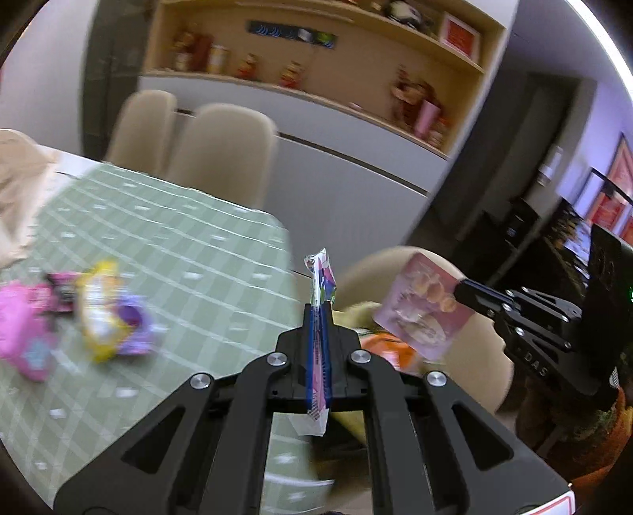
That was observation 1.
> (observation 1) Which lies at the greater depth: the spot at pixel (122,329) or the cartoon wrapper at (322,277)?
spot at pixel (122,329)
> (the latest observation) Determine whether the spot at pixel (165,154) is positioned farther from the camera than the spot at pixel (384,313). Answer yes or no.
Yes.
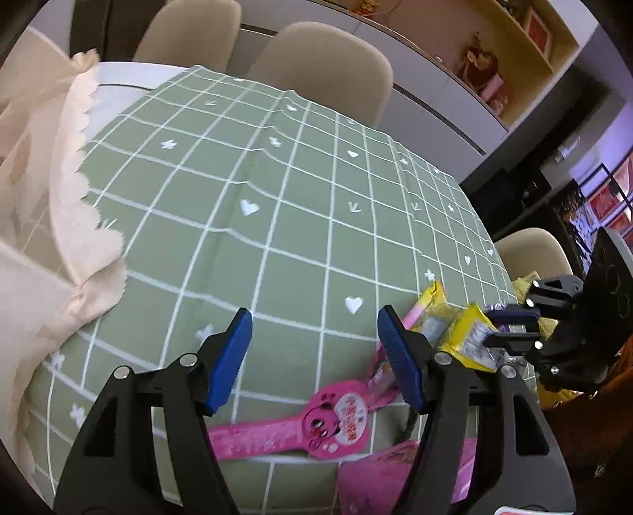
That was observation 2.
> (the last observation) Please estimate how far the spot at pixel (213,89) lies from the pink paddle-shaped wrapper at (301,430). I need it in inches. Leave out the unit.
14.2
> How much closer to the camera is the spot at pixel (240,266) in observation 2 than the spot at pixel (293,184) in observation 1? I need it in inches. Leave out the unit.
37.8
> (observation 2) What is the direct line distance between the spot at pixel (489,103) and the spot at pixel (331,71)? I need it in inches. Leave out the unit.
35.1
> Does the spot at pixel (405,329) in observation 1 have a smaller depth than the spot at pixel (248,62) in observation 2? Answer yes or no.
Yes.
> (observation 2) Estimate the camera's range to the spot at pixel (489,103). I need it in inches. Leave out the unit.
31.2
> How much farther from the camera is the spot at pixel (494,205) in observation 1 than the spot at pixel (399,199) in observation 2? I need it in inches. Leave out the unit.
75.2
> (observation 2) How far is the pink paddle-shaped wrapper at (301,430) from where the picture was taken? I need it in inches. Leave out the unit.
3.8
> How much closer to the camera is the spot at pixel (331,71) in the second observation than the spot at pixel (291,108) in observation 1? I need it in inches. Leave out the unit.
14.0
